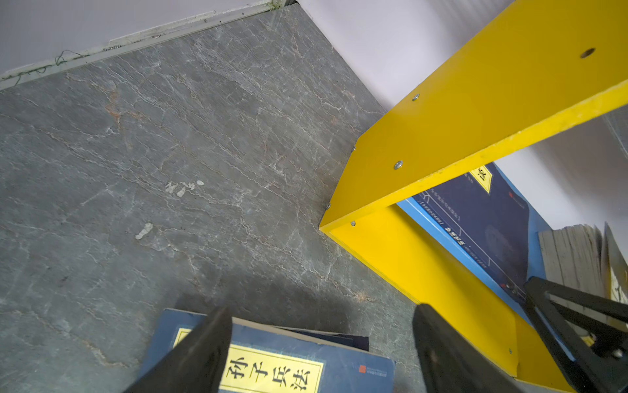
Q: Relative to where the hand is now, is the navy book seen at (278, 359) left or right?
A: left
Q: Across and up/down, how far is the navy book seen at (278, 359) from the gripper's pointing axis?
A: left 3.3 centimeters; down 11.4 centimeters
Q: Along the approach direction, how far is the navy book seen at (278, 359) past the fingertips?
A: approximately 4.8 centimeters
